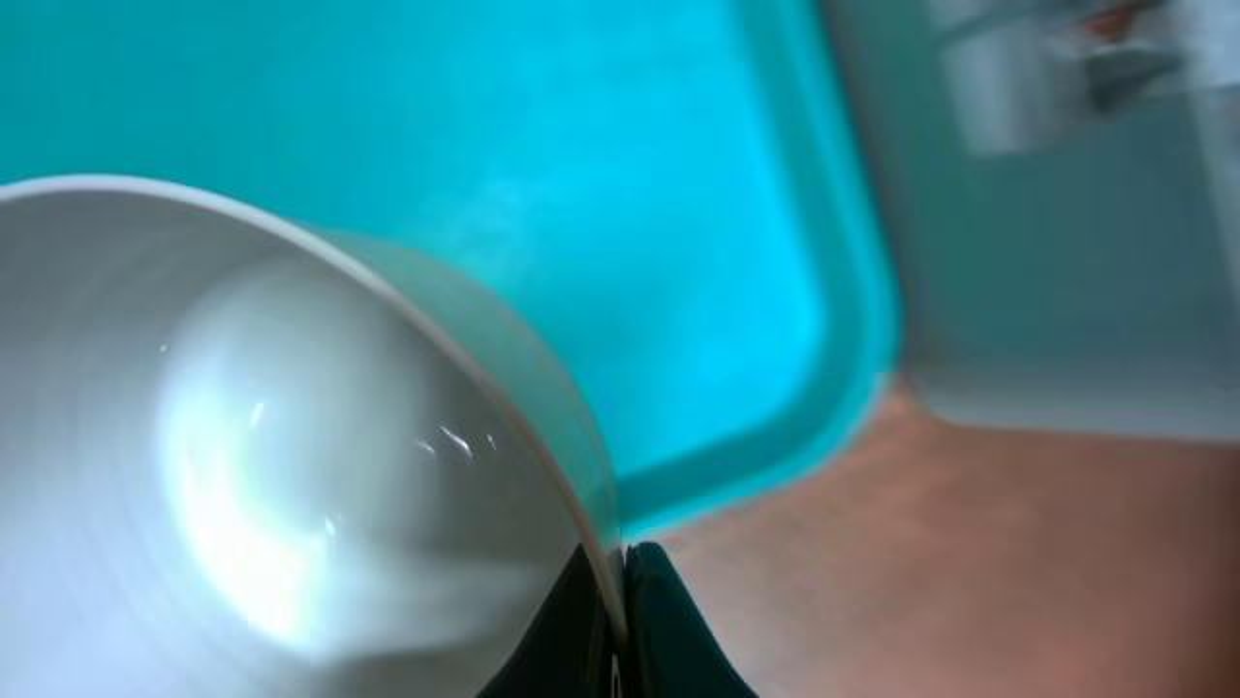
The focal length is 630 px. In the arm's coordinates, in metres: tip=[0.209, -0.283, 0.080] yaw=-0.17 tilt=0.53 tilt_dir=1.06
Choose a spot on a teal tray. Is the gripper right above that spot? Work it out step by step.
Teal tray: at (588, 144)
Spot straight below the gripper: (560, 480)
Error right in the image ~ 0.006 m
Error up in the image ~ 0.096 m
Image right, in the arm's axes = (cos(yaw), sin(yaw)) = (cos(-0.17), sin(-0.17)) = (0.986, -0.169)
Image up, in the arm's axes = (-sin(yaw), cos(yaw)) = (0.169, 0.986)
Move = error right * image right + error up * image up = 0.006 * (0.986, -0.169) + 0.096 * (0.169, 0.986) = (0.022, 0.094) m
Target = tip + move = (0.209, -0.283) + (0.022, 0.094) = (0.231, -0.189) m
Distance to move = sqrt(0.022**2 + 0.094**2) = 0.097 m
Lined up (within 0.02 m)? 0.097 >= 0.02, so no
